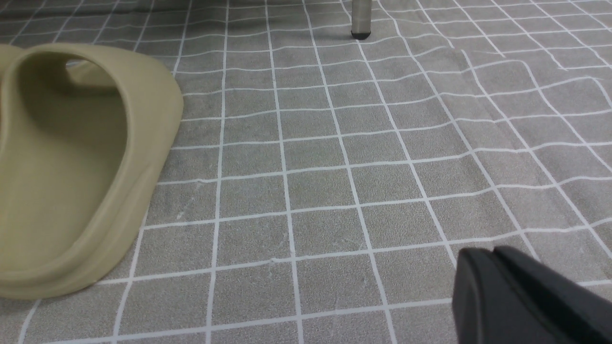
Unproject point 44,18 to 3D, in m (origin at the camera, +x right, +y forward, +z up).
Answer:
(-0.340, 0.562, 0.203)

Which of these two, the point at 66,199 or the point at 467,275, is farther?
the point at 66,199

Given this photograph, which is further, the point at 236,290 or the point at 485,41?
the point at 485,41

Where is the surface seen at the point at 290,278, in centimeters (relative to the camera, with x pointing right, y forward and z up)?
(-1.0, 26.0, -6.2)

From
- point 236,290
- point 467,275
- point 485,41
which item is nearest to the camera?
point 467,275

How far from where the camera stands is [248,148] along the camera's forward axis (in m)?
0.352

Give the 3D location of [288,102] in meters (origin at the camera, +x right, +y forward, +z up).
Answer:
(-0.017, 0.399, 0.068)

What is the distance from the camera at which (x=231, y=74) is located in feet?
1.429

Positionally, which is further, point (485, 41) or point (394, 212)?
point (485, 41)

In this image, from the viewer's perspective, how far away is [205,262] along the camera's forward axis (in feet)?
0.889

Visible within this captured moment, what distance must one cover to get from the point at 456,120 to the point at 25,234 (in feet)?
1.085

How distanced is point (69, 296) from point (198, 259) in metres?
0.076

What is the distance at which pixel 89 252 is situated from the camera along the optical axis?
25.0cm

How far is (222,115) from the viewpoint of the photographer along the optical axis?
1.274 feet

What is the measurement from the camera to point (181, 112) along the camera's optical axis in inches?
14.80

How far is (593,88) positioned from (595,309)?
0.401 metres

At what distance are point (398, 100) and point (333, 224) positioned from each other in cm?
16.3

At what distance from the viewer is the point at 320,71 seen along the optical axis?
1.438ft

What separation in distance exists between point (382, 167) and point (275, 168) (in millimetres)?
82

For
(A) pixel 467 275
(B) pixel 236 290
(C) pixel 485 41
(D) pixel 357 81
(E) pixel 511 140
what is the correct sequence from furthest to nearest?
(C) pixel 485 41
(D) pixel 357 81
(E) pixel 511 140
(B) pixel 236 290
(A) pixel 467 275

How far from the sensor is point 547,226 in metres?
0.288

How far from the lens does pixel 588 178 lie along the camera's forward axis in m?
0.320

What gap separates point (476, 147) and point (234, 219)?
0.652 feet
